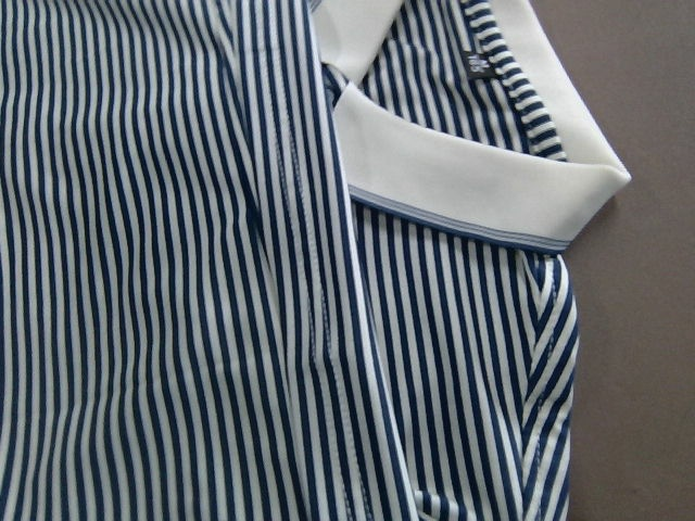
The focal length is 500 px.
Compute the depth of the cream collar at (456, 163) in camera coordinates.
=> 21.1 cm.
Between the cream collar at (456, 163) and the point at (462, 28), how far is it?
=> 6.9 cm.
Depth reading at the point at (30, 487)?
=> 20.2 cm.
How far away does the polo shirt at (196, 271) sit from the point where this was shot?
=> 21.3 cm.
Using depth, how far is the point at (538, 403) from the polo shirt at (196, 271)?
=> 14.6 cm.
